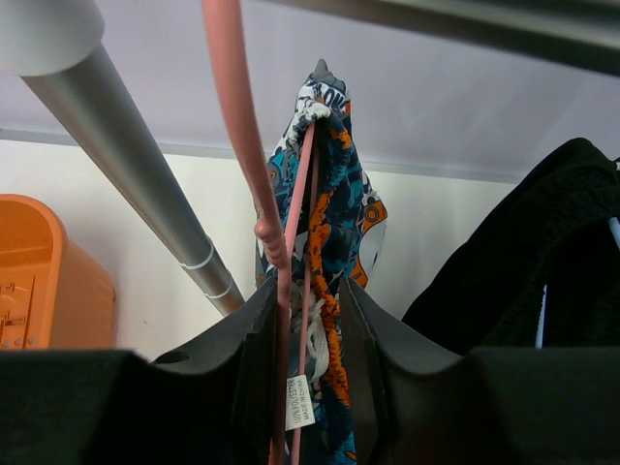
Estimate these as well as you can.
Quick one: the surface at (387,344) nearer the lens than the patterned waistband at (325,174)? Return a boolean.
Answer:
True
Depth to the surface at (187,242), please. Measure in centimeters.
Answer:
Around 18.4 centimeters.
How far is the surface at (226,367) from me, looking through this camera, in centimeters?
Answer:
Around 6.5 centimeters.
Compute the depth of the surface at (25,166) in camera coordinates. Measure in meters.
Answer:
Around 0.613 meters.
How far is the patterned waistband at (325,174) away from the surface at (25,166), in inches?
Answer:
Around 26.0 inches.
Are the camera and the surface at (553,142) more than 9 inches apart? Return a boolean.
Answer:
True
